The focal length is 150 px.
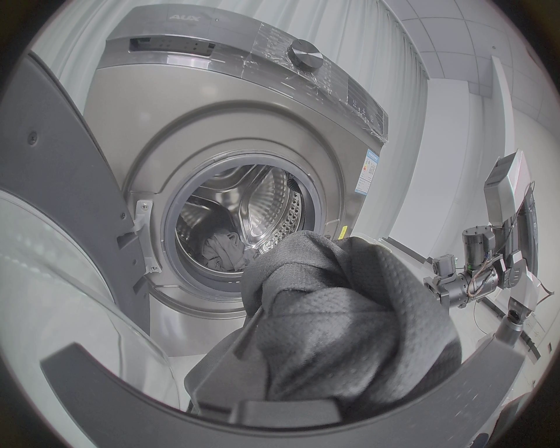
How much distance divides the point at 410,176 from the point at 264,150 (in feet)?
8.429

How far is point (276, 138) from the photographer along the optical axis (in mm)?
218

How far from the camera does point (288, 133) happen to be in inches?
8.69

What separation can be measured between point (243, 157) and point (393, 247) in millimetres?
2573

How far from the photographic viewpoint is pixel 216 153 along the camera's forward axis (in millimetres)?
191

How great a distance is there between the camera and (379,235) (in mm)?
1921

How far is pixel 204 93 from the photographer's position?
141 millimetres

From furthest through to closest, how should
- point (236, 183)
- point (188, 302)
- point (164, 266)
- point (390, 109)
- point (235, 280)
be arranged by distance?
point (390, 109) > point (236, 183) > point (235, 280) > point (188, 302) > point (164, 266)

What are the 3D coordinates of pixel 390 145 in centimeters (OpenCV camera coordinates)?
(110.7, -77.7, 118.5)

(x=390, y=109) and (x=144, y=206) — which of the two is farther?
(x=390, y=109)

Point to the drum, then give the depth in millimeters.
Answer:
(244, 215), 551 millimeters

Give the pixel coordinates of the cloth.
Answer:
(343, 327)

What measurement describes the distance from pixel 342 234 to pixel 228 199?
378 mm

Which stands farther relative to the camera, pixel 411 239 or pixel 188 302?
pixel 411 239

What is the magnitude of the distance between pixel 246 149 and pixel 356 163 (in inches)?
9.68

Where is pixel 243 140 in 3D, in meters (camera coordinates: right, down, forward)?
(-0.051, -0.121, 0.200)

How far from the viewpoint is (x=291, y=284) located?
0.079 metres

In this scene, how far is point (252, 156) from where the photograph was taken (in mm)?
210

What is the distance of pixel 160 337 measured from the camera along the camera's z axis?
27.0 centimetres
